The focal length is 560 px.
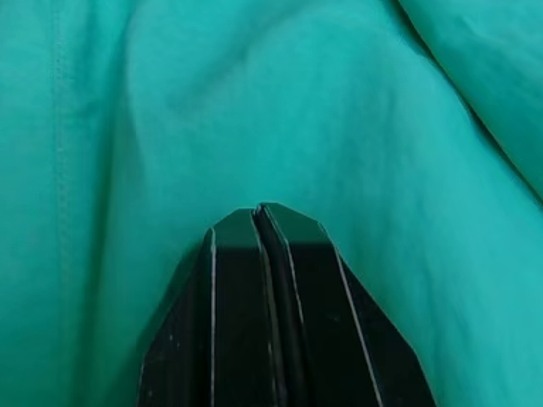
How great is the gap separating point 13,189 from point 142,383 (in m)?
0.06

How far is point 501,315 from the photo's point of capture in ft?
0.30

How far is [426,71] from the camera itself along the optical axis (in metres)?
0.13

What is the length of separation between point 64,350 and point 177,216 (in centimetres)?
2.8

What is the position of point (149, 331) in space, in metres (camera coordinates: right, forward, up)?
(-0.019, 0.086, -0.020)

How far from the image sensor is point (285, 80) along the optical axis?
11.9cm

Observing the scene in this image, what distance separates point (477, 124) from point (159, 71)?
71mm

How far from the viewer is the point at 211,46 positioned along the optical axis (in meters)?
0.13

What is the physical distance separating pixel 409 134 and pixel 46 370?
7.8 cm

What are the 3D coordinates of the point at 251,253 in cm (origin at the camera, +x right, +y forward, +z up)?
(-0.3, 7.5, -0.7)

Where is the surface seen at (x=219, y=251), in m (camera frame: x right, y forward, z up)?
(-0.007, 0.075, -0.006)

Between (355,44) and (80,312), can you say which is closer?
(80,312)

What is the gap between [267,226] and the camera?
0.08 meters

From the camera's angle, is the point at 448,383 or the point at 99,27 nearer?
the point at 448,383

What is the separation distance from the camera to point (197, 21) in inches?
5.30

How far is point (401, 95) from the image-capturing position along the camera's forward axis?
0.389 ft

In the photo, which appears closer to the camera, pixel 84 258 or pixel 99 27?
pixel 84 258

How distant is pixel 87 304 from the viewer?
0.09m

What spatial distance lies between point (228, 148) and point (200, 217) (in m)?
0.02

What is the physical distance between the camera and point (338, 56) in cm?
12.5
